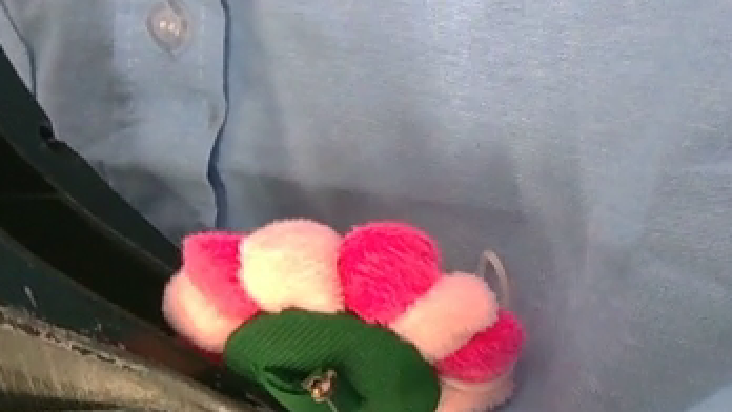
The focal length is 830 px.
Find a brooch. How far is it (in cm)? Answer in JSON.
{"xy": [341, 333], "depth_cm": 14.6}
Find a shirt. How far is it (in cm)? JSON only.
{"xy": [720, 122], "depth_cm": 13.6}
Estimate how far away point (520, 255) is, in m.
0.16
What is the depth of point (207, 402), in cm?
15.1
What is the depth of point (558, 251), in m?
0.15
